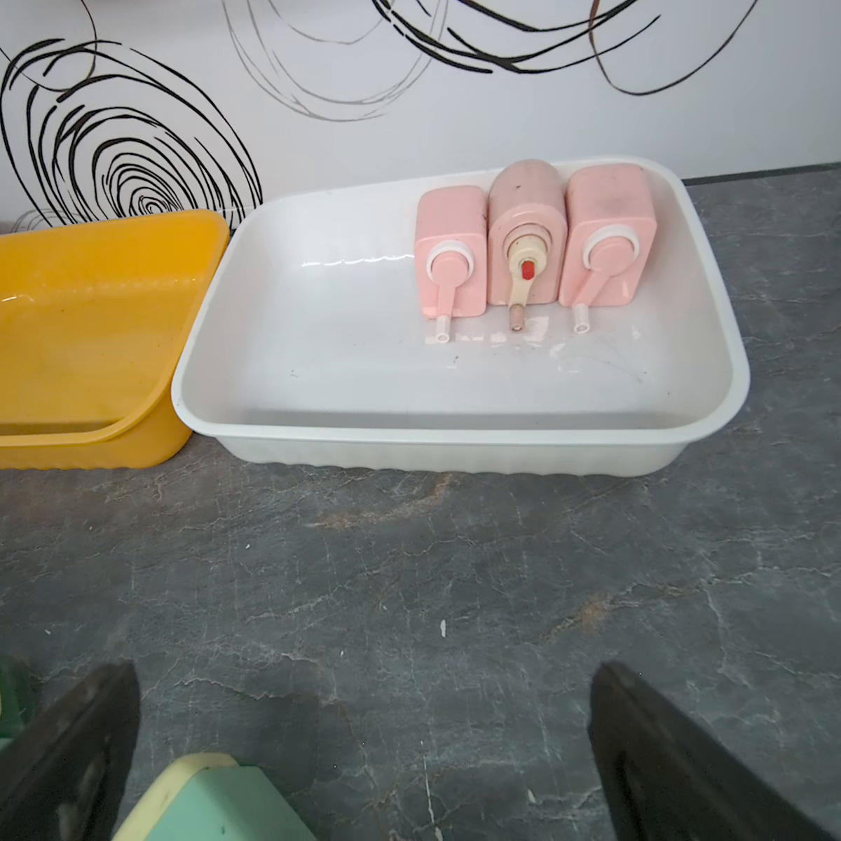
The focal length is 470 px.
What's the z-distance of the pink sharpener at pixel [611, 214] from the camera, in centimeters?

~31.6 cm.

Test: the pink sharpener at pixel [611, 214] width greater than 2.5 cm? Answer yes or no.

Yes.

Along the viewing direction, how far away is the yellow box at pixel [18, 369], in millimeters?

~491 mm.

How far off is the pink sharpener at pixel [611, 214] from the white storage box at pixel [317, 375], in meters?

~0.242 m.

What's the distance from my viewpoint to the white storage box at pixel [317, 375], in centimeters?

~40.1 cm.

